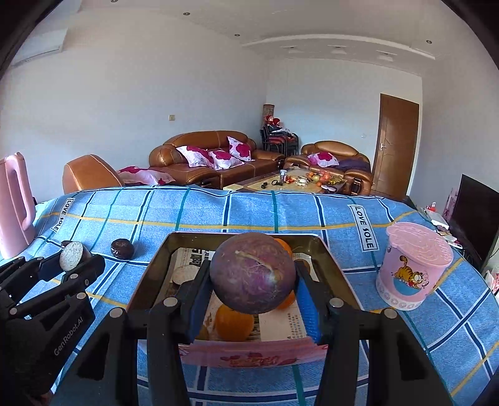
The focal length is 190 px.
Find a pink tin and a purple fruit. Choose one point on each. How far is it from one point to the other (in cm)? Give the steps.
Pink tin: at (401, 278), depth ≈ 16.2 cm
Purple fruit: at (252, 271), depth ≈ 8.6 cm
Difference across the image ≈ 17.8 cm
Depth difference = 16.2 - 8.6 = 7.6 cm
Total distance = √(difference across the image² + depth difference²) = √(17.8² + 7.6²) = 19.4 cm
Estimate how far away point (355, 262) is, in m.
0.26
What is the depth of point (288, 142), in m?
3.63
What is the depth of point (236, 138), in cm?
312.9
